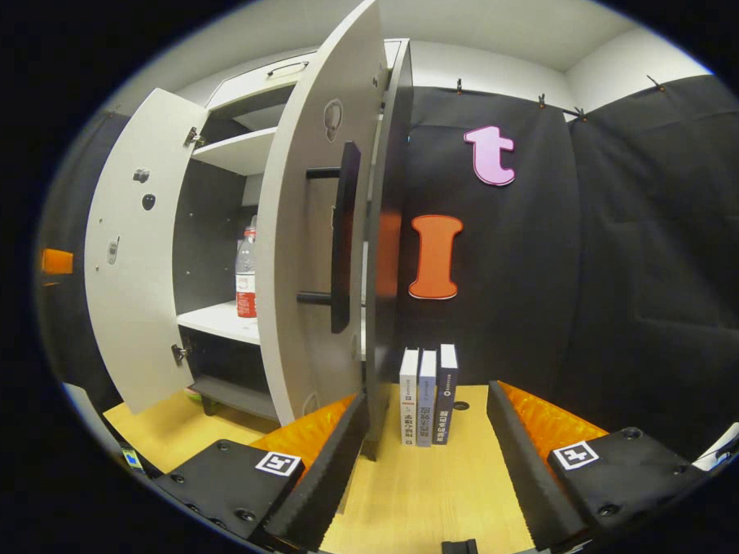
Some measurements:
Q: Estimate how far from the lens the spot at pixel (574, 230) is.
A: 591 millimetres
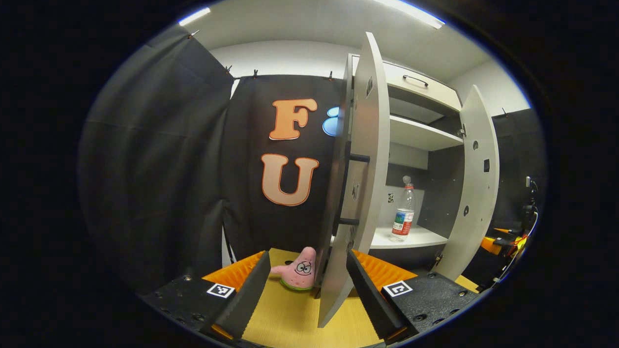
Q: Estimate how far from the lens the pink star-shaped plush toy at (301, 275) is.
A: 472 millimetres
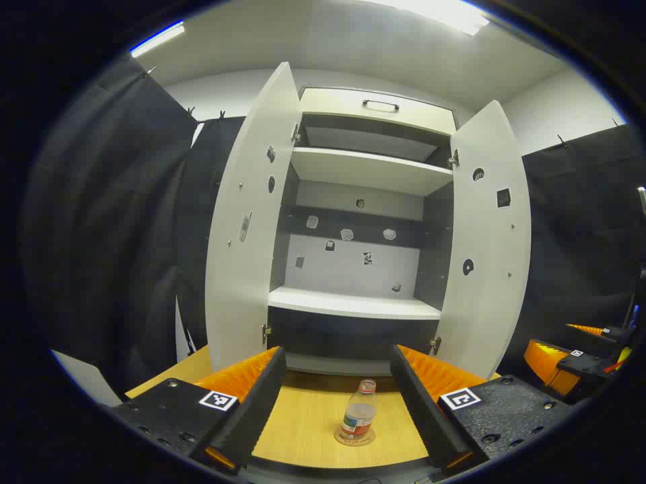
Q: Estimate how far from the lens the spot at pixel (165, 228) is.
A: 812 millimetres
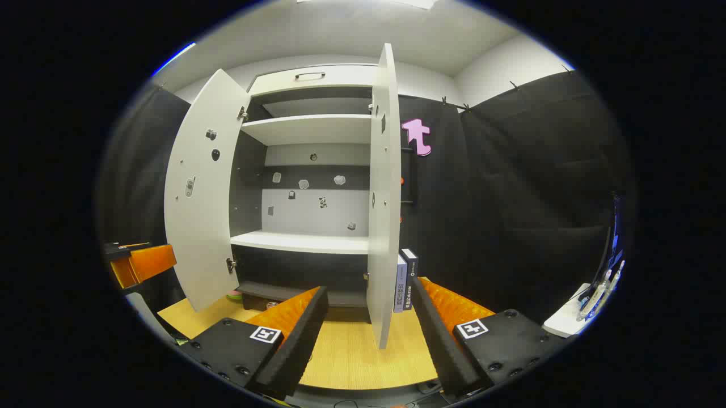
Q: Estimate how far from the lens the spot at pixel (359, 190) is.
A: 761 millimetres
